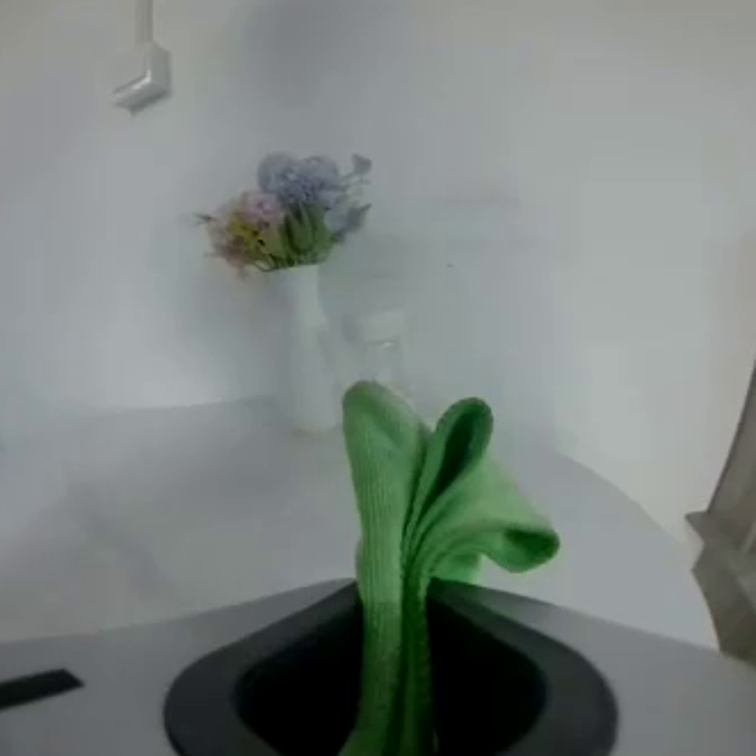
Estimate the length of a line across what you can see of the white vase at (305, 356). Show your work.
True size ≈ 19.5 cm
Edge pixels: (298, 268), (311, 432)
Apparent size = √((311 - 298)² + (432 - 268)²) = 165 px
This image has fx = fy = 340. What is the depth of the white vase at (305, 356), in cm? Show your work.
Distance from the camera = focal length × true size / apparent size = 340 × 19.5 / 165 = 40.2 cm
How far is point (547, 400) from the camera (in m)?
0.527
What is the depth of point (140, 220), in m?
0.451
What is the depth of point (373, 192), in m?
0.424
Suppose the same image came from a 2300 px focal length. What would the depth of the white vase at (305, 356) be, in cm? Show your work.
Distance from the camera = focal length × true size / apparent size = 2300 × 19.5 / 165 = 271.8 cm
